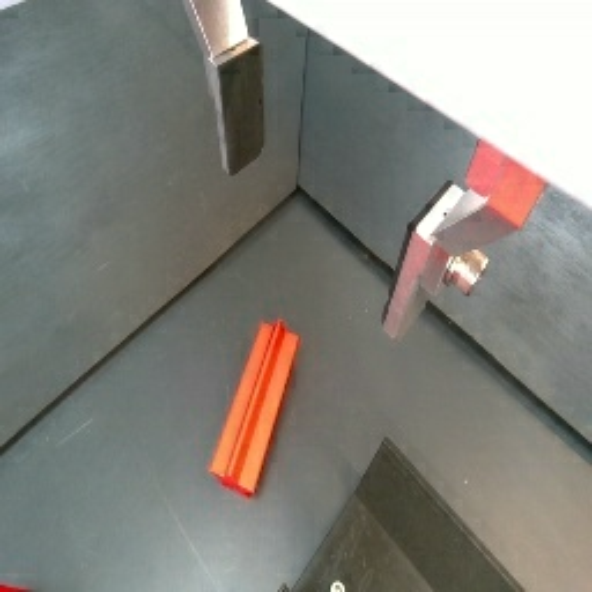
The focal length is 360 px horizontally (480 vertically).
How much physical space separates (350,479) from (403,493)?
0.044 meters

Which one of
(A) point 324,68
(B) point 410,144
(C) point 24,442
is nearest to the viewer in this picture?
(C) point 24,442

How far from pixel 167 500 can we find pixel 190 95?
266 millimetres

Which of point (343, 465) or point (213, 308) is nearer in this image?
point (343, 465)

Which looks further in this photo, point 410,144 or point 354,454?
point 410,144

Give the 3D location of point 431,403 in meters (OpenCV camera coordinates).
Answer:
(0.118, 0.066, 0.300)

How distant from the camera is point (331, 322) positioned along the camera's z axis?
13.26 inches

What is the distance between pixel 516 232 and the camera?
0.985 ft

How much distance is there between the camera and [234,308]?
34.4cm

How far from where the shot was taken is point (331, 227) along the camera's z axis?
1.281ft

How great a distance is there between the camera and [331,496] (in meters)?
0.268

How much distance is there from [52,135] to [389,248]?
0.301 metres

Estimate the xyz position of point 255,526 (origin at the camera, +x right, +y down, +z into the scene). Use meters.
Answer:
(-0.024, 0.123, 0.259)

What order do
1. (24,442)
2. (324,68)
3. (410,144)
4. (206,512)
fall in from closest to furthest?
(206,512) → (24,442) → (410,144) → (324,68)

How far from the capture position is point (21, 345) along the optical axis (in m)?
0.282

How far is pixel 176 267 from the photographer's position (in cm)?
34.1

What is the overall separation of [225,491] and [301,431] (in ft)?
0.222

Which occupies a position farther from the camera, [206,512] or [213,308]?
[213,308]

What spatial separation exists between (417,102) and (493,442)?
23.6 centimetres

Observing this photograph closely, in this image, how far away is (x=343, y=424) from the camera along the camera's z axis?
0.293m

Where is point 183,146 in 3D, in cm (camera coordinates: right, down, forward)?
(-9.9, -10.7, 33.8)

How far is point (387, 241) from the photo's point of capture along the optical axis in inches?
14.00

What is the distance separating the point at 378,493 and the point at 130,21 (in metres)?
0.350
